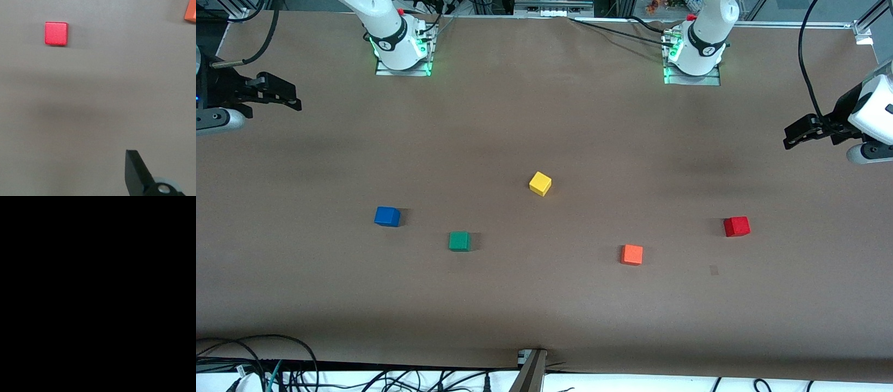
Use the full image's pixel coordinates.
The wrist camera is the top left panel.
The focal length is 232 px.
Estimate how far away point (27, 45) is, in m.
0.560
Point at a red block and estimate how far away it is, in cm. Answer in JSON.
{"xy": [56, 33], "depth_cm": 50.6}
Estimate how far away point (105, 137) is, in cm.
59.7
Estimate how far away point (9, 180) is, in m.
0.629
